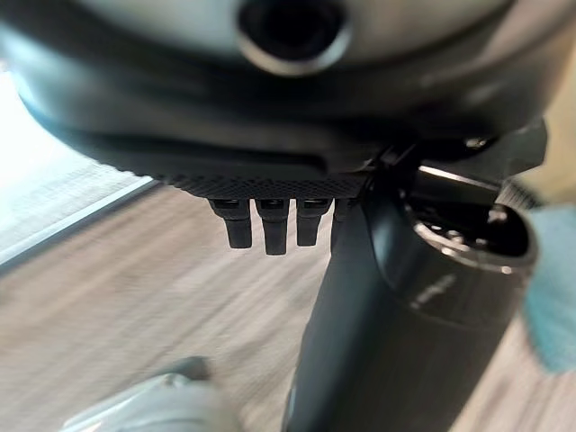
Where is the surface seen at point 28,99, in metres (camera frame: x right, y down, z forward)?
(-0.053, -0.025, 0.052)

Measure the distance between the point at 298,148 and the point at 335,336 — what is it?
0.054m

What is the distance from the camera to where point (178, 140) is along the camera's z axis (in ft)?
0.192

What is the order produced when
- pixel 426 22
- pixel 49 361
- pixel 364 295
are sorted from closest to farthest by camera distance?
pixel 426 22 → pixel 364 295 → pixel 49 361

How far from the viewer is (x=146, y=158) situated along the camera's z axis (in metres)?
0.063

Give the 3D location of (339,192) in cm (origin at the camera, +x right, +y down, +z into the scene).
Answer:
(1.2, -1.1, 8.4)

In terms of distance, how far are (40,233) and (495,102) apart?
0.752 metres

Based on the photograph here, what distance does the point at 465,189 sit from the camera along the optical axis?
6.1 cm

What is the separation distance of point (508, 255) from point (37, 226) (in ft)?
2.504

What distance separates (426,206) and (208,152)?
0.052 meters

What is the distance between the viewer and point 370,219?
7.0cm

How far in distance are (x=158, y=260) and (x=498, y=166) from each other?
23.58 inches

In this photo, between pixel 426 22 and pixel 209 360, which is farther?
pixel 209 360

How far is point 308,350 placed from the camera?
95mm

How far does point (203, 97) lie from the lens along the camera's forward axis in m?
0.051

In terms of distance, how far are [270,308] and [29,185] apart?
1.884 ft

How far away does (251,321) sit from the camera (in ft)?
1.816

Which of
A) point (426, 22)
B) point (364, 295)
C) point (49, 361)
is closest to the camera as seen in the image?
point (426, 22)

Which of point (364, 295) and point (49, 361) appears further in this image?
point (49, 361)

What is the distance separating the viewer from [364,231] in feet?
0.232

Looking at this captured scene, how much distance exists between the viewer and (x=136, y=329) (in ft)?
1.693

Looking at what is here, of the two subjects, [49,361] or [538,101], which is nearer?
[538,101]

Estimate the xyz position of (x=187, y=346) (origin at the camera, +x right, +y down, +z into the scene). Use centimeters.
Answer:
(-21.6, 22.8, 52.2)
